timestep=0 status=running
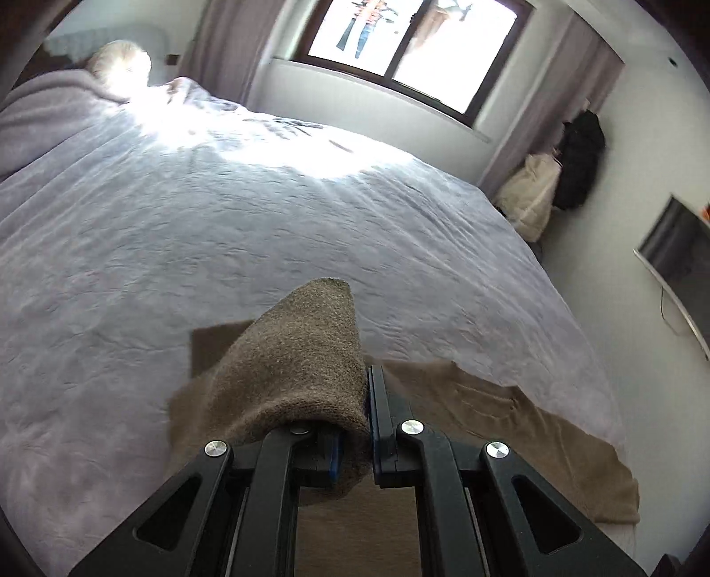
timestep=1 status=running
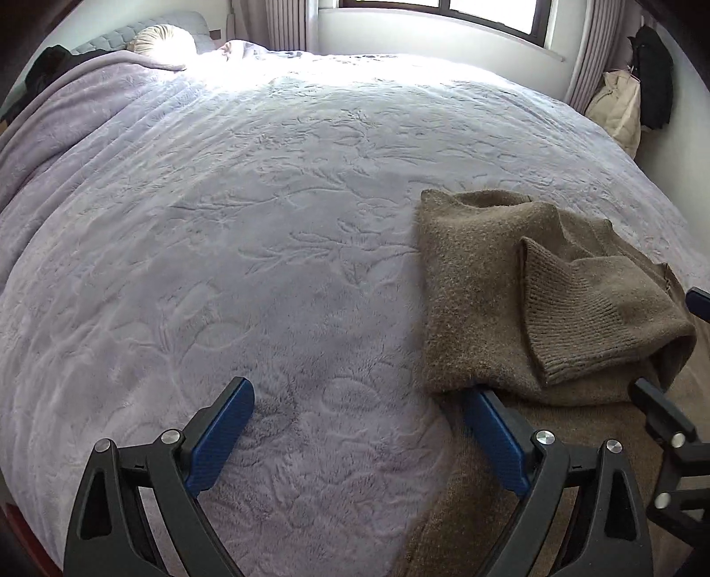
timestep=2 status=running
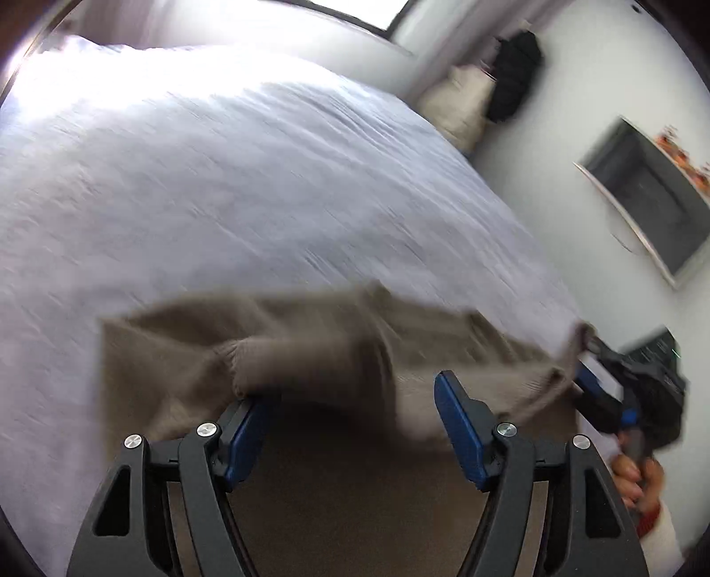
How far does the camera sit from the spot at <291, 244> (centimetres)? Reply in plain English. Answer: Roughly 22.7 centimetres.
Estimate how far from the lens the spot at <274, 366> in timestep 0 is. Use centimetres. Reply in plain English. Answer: Close to 8.6 centimetres.
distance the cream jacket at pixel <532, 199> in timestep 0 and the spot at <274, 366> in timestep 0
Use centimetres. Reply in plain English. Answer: Just about 189.6 centimetres.
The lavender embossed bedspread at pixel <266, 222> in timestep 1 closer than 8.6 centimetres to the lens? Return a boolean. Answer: false
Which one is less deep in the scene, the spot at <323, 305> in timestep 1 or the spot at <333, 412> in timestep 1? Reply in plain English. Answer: Should be the spot at <333, 412> in timestep 1.
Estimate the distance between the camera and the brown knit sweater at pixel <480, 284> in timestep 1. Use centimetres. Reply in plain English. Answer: Estimated at 12.1 centimetres.
